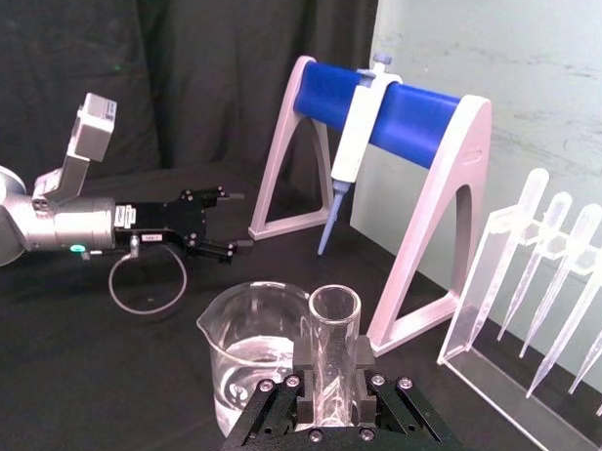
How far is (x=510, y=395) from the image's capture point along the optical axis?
15.54 inches

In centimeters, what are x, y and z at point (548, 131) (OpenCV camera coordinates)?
(42.2, -16.1, 65.0)

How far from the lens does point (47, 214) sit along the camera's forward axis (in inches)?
14.78

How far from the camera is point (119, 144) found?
77.4cm

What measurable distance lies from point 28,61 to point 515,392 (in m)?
0.850

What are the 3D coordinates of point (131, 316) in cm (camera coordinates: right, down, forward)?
(-20.2, 10.9, 45.6)

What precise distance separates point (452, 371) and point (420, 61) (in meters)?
0.655

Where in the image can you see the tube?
(333, 357)

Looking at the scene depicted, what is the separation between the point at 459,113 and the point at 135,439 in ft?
1.321

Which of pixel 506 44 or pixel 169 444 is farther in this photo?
pixel 506 44

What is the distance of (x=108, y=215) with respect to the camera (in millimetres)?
404

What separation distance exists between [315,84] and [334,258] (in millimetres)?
258

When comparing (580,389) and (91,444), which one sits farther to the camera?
(580,389)

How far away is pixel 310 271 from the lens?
0.568 metres

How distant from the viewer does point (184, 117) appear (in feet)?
2.717

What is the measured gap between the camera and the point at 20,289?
48.1 cm

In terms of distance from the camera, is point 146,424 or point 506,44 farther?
point 506,44

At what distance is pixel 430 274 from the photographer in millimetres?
954
